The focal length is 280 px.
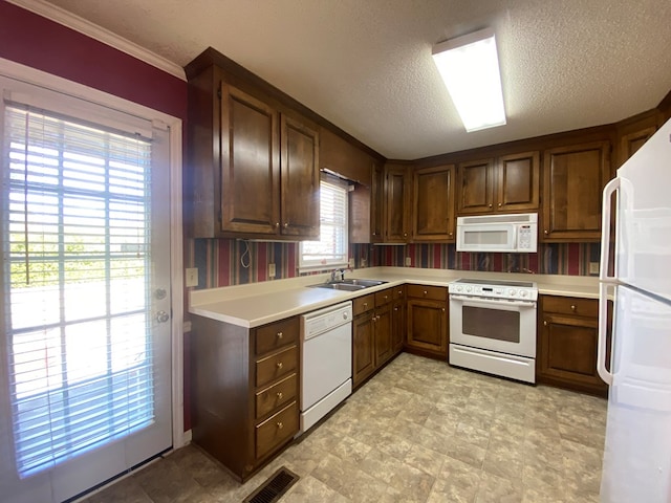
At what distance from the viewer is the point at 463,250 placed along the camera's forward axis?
3.20 m

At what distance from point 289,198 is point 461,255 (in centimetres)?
244

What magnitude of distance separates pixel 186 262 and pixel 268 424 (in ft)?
3.68

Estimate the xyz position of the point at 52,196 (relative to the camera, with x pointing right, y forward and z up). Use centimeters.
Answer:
(-132, 129, 26)

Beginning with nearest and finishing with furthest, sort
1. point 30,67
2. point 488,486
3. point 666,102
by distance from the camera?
point 30,67 < point 488,486 < point 666,102

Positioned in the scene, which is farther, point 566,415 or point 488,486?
point 566,415

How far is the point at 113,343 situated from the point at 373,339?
6.53ft

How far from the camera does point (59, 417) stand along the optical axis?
1.33m

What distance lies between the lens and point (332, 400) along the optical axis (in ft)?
6.90

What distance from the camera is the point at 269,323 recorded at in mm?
1600

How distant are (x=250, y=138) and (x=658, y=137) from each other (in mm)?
1826

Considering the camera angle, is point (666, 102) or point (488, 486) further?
point (666, 102)

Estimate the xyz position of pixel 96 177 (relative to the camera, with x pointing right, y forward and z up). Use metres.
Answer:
(-1.23, 1.42, 0.38)

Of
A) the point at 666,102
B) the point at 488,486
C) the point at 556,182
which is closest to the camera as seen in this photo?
the point at 488,486

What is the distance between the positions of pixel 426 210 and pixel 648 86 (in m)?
1.97

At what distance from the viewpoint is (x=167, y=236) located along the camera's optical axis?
1.69 meters

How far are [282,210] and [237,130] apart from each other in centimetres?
59

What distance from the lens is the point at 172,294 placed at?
1.73m

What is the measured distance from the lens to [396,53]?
5.16ft

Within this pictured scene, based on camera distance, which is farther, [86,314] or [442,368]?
[442,368]

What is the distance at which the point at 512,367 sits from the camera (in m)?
2.65

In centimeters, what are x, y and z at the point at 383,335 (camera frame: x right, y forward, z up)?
(49, 284, -87)

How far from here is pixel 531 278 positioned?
3.10m
